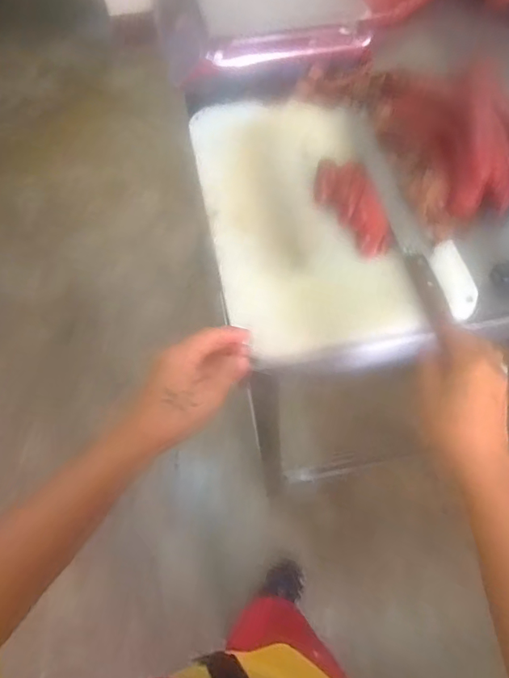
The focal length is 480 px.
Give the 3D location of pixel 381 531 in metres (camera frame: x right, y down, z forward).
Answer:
(0.327, 0.496, 1.232)

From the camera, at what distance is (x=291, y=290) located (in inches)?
22.98

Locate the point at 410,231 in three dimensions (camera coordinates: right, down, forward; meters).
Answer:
(0.198, -0.138, 0.611)

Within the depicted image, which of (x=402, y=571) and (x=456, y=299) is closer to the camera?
(x=456, y=299)

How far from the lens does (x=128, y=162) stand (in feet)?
6.41

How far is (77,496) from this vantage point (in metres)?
0.36

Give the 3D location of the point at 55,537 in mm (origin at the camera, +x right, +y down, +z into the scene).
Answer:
(-145, 145, 349)

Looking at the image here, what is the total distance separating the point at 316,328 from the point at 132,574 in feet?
3.03

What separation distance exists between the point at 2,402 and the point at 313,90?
1.23m

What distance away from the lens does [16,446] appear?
4.666ft

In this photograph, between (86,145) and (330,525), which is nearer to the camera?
(330,525)

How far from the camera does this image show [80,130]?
2.14 m

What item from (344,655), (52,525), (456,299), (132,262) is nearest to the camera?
(52,525)

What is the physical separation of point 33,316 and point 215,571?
100.8 cm

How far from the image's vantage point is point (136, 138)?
202.8cm

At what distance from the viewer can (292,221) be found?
0.64 m

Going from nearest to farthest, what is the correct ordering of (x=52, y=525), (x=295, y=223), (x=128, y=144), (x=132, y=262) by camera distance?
(x=52, y=525) < (x=295, y=223) < (x=132, y=262) < (x=128, y=144)

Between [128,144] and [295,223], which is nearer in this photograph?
[295,223]

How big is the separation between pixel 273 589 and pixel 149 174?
5.026 ft

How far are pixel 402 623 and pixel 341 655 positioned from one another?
165mm

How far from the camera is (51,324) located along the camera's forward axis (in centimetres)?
158.6

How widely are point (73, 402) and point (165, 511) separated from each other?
0.48 meters

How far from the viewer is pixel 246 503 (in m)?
1.25
